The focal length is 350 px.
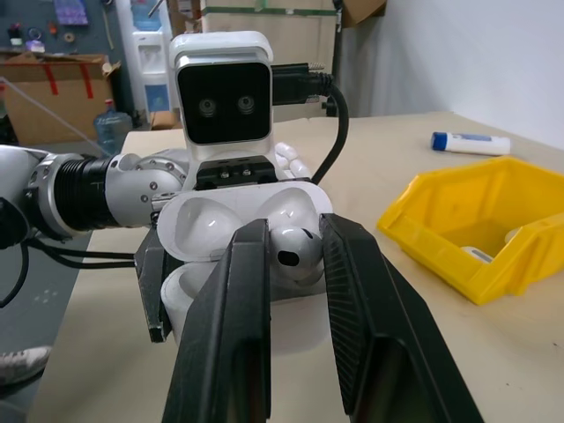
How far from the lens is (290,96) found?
0.548ft

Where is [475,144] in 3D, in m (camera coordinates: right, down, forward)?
(0.356, -0.118, 0.625)

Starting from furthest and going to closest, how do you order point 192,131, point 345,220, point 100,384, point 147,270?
point 100,384 → point 192,131 → point 147,270 → point 345,220

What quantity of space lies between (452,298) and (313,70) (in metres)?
0.227

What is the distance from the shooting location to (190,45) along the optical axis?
5.70 inches

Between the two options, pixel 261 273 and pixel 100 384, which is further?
pixel 100 384

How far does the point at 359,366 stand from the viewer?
62 mm

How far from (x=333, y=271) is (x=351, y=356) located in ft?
0.063

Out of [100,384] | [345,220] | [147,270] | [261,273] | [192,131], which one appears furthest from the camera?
[100,384]

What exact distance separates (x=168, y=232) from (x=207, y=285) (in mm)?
57

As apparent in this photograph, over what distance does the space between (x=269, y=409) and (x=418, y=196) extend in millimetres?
305

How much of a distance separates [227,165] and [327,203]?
7.9 cm

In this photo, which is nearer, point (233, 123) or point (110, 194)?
point (233, 123)

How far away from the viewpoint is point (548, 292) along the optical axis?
0.295 meters

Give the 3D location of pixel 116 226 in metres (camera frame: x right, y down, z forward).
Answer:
(-0.121, 0.012, 0.261)

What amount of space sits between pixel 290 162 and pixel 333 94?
356mm

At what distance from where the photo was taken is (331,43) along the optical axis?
3.594 ft

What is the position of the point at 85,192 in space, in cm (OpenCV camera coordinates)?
(-13.6, -1.2, 24.5)

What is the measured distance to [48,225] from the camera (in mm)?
249

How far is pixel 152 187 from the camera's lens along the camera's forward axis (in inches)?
9.47

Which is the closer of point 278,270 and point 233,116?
point 278,270

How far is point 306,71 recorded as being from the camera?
168mm

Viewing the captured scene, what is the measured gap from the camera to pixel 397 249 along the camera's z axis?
1.138 feet
